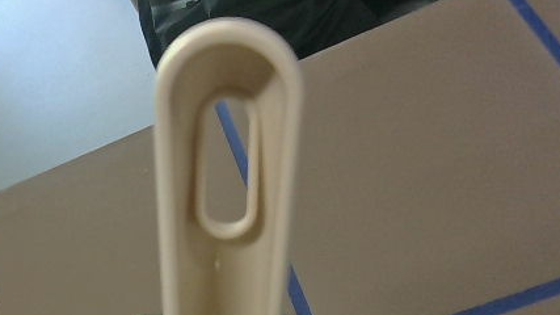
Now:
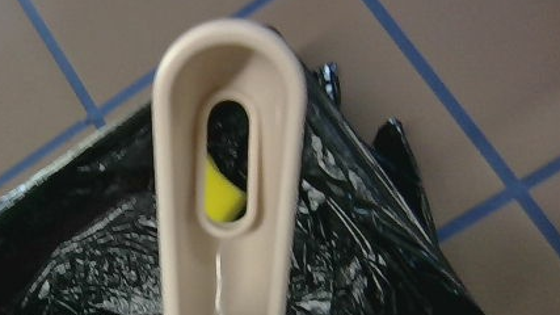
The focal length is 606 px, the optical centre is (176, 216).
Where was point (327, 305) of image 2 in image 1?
out of view
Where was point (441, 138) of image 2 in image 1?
out of view
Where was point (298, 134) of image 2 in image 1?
moved
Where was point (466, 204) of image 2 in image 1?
out of view
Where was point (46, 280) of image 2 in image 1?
out of view
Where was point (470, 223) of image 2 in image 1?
out of view
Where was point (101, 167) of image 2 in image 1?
out of view
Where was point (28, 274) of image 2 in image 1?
out of view
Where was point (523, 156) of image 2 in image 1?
out of view
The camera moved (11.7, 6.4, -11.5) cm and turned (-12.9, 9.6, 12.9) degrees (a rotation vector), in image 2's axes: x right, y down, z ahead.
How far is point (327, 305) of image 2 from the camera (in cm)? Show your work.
Same point in image 1: out of view, so can't triangulate
Depth ≈ 43.1 cm
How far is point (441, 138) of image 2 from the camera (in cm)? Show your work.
Same point in image 1: out of view, so can't triangulate
Depth ≈ 45.0 cm
